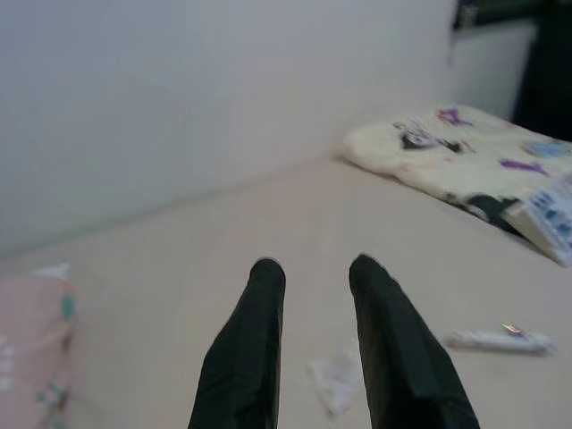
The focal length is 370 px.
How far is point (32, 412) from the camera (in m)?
0.412
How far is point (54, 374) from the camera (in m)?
0.477
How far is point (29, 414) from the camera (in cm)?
40.9
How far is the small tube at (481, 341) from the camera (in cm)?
52.4
